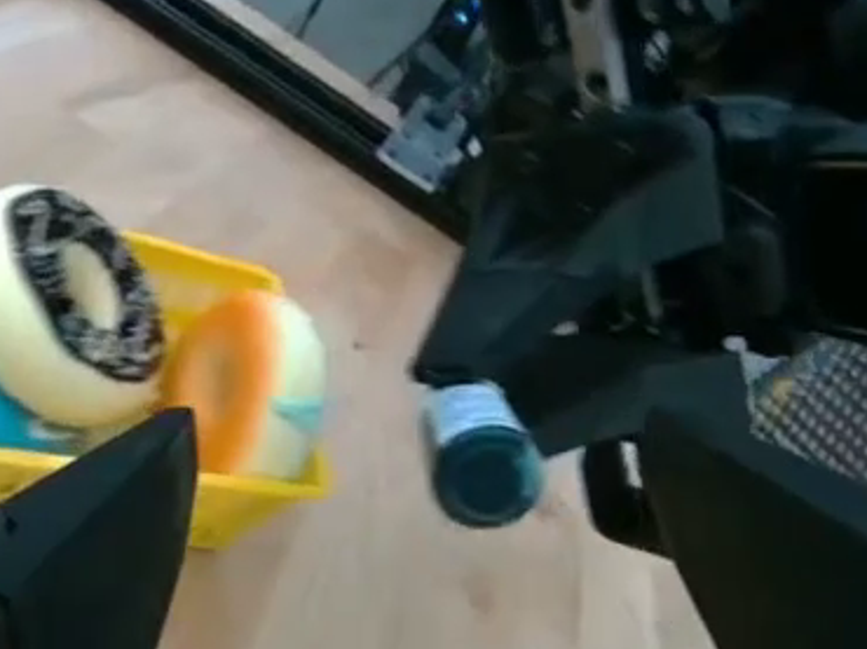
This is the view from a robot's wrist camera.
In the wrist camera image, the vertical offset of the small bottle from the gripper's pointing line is 0.4 inches down.
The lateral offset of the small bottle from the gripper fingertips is 0.5 inches right.
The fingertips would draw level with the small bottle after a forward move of 0.4 inches.
